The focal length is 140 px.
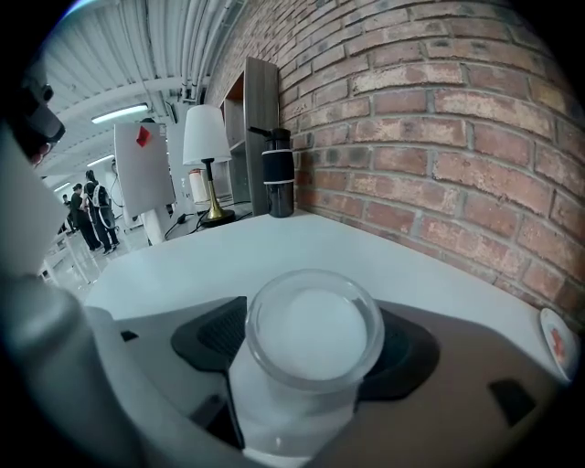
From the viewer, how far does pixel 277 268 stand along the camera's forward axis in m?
0.208

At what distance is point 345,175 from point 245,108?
0.393m

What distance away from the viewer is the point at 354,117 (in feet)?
0.808

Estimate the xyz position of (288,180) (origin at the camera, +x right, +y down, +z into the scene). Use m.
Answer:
(-0.023, -0.142, 0.367)

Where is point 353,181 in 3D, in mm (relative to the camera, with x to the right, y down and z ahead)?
(135, -121, 306)

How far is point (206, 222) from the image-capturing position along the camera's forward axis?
405 millimetres

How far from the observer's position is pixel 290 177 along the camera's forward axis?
14.48 inches

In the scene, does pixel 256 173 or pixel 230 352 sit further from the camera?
pixel 256 173

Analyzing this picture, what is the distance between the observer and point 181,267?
7.91 inches

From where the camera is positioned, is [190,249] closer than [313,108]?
Yes

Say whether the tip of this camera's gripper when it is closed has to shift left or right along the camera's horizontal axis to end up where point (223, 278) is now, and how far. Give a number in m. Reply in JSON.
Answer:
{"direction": "left", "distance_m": 0.102}

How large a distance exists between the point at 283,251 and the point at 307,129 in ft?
1.203

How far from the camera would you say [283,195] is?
38.2 centimetres

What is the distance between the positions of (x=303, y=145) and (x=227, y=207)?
0.450 metres

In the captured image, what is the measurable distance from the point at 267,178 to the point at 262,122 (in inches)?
9.47

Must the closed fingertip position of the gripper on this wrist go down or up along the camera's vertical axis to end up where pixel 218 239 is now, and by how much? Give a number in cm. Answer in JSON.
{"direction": "up", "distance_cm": 3.7}

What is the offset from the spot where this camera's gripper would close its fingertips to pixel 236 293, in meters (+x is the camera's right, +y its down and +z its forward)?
(-0.071, 0.026, 0.054)

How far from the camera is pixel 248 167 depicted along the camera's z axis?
43.2 cm

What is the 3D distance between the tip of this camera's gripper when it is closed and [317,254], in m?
0.141

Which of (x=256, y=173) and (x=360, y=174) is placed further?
(x=256, y=173)

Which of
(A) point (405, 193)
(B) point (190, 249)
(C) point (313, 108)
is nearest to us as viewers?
(A) point (405, 193)

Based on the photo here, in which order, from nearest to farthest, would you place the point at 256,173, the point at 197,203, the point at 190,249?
the point at 190,249
the point at 256,173
the point at 197,203

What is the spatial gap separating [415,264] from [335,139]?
1.077 ft

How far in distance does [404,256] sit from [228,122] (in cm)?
82.5

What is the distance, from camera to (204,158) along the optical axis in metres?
0.314

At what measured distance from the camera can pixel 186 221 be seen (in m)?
0.469

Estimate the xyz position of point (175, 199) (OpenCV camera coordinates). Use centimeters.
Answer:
(-126.6, -33.9, 116.1)
